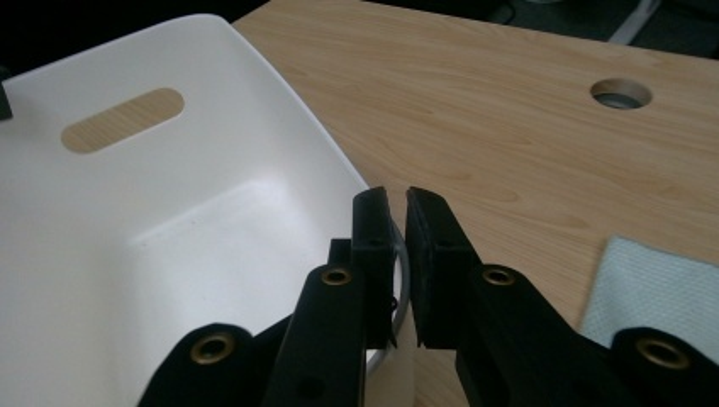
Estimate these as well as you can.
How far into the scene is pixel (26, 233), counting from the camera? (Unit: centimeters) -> 23.8 centimeters.
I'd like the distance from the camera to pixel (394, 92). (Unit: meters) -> 0.402 meters.
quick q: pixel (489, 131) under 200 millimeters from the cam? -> No.
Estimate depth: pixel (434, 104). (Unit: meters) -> 0.378 meters.
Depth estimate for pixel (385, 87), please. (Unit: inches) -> 16.2 inches.
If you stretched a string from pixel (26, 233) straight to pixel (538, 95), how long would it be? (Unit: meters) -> 0.431 meters.
